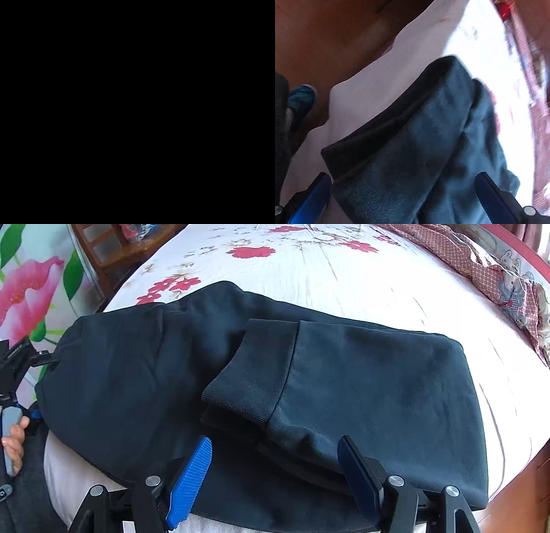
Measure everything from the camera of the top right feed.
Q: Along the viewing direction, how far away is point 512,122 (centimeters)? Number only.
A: 44.6
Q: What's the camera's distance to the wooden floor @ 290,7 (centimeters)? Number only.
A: 57.0
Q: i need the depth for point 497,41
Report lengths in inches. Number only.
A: 21.4
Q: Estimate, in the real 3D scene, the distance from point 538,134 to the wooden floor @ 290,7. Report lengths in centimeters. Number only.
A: 165.5
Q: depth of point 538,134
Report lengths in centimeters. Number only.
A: 97.3
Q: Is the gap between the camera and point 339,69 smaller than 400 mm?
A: no
